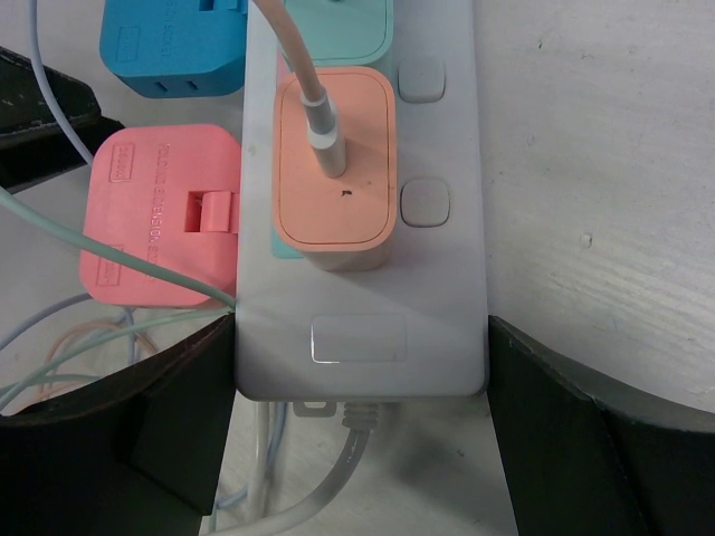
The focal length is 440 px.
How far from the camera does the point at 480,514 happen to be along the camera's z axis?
15.1 cm

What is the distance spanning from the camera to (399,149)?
0.449 feet

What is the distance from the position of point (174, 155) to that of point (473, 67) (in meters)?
0.11

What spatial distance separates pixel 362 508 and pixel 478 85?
0.562 ft

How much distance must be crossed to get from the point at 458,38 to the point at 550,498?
135 mm

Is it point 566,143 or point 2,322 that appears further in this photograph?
point 2,322

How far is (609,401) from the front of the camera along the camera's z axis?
77 millimetres

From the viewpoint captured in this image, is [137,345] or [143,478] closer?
[143,478]

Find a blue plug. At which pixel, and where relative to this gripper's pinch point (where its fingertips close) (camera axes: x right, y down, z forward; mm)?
[169,46], offset (-72, -103, 12)

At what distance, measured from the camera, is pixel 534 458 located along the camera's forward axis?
10.2 cm

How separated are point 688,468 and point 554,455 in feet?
0.13

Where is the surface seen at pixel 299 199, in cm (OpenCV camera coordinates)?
(-1.5, -1.7, 10.1)

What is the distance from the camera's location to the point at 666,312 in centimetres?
13.4

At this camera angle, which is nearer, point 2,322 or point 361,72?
point 361,72

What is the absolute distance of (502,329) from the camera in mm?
128

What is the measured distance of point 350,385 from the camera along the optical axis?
0.13m

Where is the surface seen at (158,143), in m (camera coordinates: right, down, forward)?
(-0.074, -0.047, 0.155)

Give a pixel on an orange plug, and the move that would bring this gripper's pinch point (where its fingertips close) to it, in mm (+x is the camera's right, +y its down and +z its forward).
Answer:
(335, 212), offset (-6, -32, -49)

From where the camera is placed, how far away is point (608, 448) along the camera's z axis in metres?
0.07

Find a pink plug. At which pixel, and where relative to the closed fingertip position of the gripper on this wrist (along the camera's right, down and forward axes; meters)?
[162,218], offset (-0.069, -0.037, 0.002)

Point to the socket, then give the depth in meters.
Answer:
(447,280), 0.131 meters
